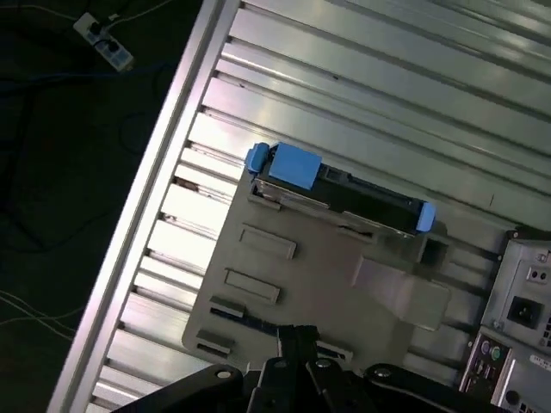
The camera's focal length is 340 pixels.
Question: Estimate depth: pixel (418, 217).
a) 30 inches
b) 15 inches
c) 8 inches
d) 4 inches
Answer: c

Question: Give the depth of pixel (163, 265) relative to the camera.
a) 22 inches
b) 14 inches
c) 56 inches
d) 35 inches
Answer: b

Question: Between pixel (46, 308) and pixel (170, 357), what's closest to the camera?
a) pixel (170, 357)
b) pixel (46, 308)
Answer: a

